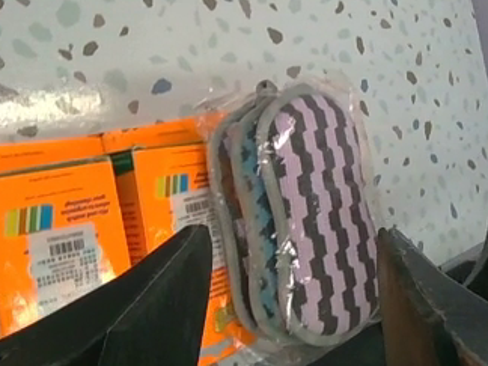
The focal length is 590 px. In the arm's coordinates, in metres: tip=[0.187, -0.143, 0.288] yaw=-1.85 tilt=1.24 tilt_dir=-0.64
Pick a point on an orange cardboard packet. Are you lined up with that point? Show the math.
Orange cardboard packet: at (38, 232)
Going straight down, the gripper lands at: (16, 257)
Error right in the picture: about 0.008 m
Error up in the picture: about 0.012 m
Picture right, in the arm's axes = (cos(yaw), sin(yaw)) = (cos(-1.85), sin(-1.85)) = (-0.276, -0.961)
Picture up, in the arm's axes = (-sin(yaw), cos(yaw)) = (0.961, -0.276)
Move = error right * picture right + error up * picture up = 0.008 * (-0.276, -0.961) + 0.012 * (0.961, -0.276) = (0.009, -0.011) m
Goal = tip + move = (0.187, -0.143) + (0.009, -0.011) = (0.196, -0.154) m
Length of the move = sqrt(0.009^2 + (-0.011)^2) = 0.014 m
Lined up (within 0.02 m)? 0.014 < 0.02, so yes
